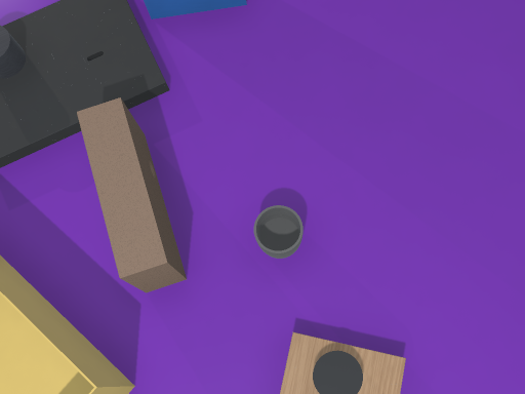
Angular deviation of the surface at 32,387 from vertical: 90 deg
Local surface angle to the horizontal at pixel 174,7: 90 deg
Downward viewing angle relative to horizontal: 73 deg
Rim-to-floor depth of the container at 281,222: 33 millimeters
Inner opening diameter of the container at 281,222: 44 millimeters
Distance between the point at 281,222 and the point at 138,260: 163 millimeters
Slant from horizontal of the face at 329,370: 0 deg
